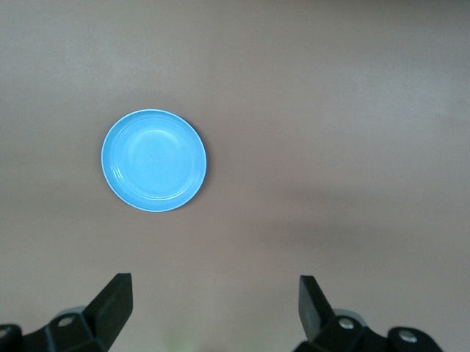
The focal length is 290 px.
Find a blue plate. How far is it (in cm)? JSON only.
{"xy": [154, 161], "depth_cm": 55.2}
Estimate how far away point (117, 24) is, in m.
0.509
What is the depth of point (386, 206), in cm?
59.1
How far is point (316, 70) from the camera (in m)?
0.536
